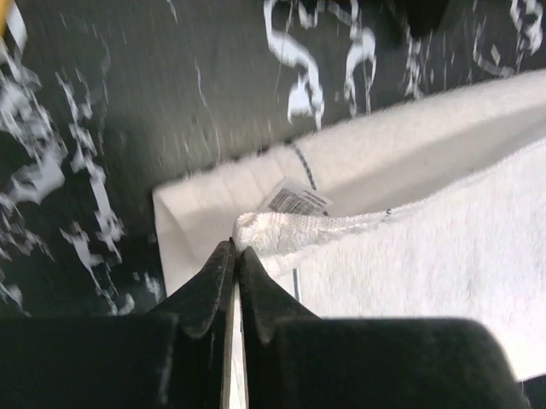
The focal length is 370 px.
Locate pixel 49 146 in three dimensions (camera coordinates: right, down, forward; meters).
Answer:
(-0.103, -0.027, 0.160)

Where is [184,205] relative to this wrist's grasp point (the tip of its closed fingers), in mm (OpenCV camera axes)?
(-30, -20, 37)

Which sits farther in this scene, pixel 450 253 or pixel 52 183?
pixel 450 253

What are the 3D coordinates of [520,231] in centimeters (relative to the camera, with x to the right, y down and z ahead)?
(17.1, 1.9, 26.8)

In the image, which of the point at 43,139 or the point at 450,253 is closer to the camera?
the point at 43,139

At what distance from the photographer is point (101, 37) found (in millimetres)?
164

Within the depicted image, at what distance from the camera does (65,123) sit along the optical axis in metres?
0.162

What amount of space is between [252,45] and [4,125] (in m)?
0.123

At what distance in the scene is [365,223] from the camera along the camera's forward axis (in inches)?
8.92

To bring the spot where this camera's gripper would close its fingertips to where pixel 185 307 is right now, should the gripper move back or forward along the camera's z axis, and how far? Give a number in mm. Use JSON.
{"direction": "back", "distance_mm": 65}

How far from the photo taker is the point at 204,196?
0.189m

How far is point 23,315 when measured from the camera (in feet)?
0.536

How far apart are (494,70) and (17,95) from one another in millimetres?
277

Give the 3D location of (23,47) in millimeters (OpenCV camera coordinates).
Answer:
(-110, -69, 153)

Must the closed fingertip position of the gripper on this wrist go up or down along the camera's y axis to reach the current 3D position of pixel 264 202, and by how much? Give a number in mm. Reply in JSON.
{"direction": "up", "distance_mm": 21}

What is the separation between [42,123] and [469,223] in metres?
0.257

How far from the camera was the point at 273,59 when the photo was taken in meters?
0.195

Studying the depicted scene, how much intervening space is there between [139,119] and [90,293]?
89 millimetres

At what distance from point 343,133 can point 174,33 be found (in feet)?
0.343

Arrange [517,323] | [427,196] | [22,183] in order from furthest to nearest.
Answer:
[517,323] → [427,196] → [22,183]

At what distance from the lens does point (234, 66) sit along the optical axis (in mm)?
188

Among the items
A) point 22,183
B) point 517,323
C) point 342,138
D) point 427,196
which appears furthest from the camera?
point 517,323

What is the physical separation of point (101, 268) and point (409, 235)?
0.599 ft

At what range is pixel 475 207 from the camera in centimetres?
25.4

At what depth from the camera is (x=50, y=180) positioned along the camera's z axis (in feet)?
0.532

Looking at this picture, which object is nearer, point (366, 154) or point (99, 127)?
point (99, 127)

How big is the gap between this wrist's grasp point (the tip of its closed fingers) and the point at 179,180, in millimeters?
58
